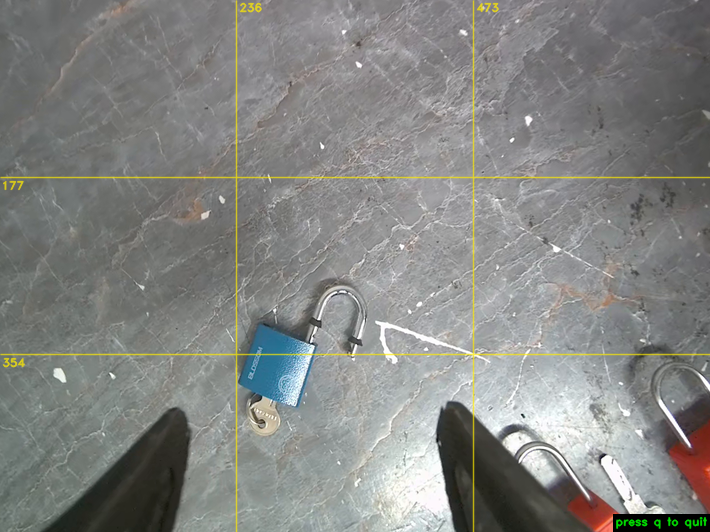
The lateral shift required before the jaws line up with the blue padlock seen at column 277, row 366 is 1.8 cm left.
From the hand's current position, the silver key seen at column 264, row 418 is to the left.
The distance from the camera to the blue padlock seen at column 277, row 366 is 18.9 cm.
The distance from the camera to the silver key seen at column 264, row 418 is 19.9 cm.
